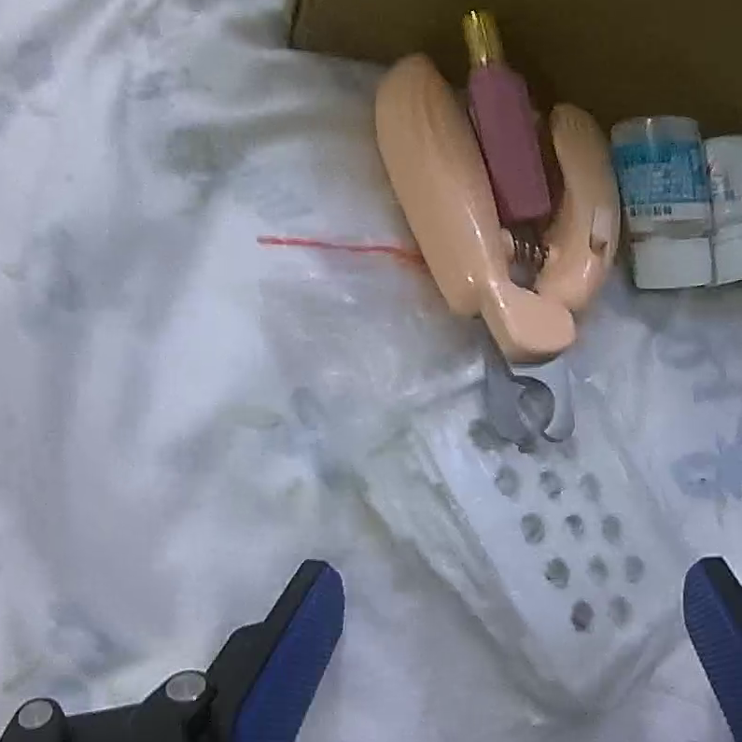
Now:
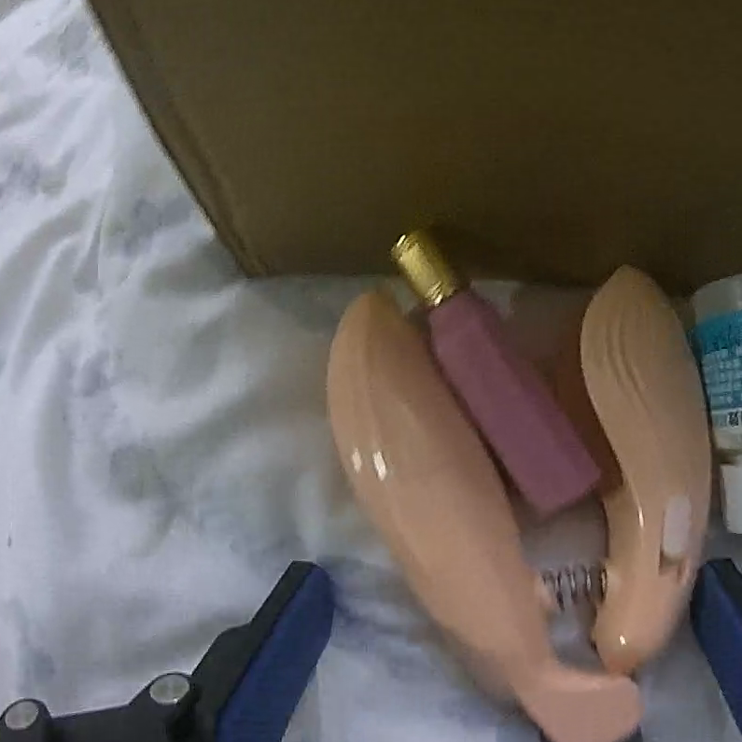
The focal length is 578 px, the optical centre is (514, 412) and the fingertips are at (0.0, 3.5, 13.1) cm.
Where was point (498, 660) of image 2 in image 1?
[470, 282]
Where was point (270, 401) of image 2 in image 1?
[313, 121]
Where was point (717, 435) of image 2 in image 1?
[626, 220]
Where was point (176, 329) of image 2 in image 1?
[240, 61]
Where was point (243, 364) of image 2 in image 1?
[293, 94]
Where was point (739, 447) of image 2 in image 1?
[642, 230]
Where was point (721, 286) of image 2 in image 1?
[638, 122]
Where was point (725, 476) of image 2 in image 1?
[634, 241]
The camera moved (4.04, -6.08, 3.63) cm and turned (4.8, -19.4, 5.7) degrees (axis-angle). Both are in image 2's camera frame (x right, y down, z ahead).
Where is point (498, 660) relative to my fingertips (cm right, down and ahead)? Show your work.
Match in image 1: (470, 282)
Lens distortion: noticeable, but triangulation still works here
Without the rotation = (470, 282) rotated by (-4.8, 19.4, -5.7) degrees = (658, 325)
Disparity in y = 325 - 660 = -335 px
Pixels from centre = 325 - 412 = -87 px
Depth = (focal length · move down - pixels from centre · move ahead) / disparity = (578 · (-6.08) - (-87) · 3.63) / (-335) = (-3514.24 - (-315.81)) / (-335) = -3198.43 / (-335) = 9.5 cm
Right of the camera ≈ -0.3 cm
Down from the camera ≈ 4.4 cm
From the fingertips = (right, down, depth) - fingertips = (-0.3, 4.4, 9.5) - (0.0, 3.5, 13.1) = (-0.3, 0.9, -3.6) cm
Between the fingers? maybe
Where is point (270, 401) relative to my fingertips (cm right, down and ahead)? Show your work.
Match in image 1: (313, 121)
Lens distortion: too large to triangulate
Estimated depth ≈ 11.6 cm
Right of the camera ≈ -5.2 cm
Down from the camera ≈ -0.2 cm
From the fingertips = (right, down, depth) - fingertips = (-5.2, -0.2, 11.6) - (0.0, 3.5, 13.1) = (-5.2, -3.7, -1.5) cm
Between the fingers? no
